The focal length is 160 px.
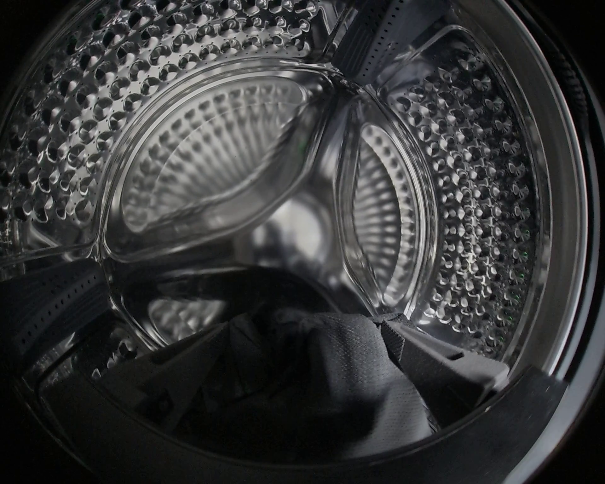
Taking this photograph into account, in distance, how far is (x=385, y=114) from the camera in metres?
0.194

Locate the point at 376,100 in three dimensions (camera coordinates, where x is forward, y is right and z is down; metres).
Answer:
(0.184, 0.110, -0.211)

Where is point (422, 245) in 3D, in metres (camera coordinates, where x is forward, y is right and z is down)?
(0.247, 0.210, 0.007)

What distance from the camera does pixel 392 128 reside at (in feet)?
0.663

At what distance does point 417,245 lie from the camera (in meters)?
0.253

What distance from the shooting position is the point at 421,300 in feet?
0.754

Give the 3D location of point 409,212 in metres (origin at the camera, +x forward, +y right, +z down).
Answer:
(0.264, 0.195, -0.053)

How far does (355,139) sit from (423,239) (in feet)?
0.658

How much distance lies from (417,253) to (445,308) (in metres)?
0.103

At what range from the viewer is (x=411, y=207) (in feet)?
0.845

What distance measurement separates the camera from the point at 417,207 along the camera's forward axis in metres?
0.249

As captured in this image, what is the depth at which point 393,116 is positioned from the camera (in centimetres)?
19.1

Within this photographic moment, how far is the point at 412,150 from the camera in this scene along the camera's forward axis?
207 mm

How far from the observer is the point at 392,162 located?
247 mm

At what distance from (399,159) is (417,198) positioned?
2.91 inches
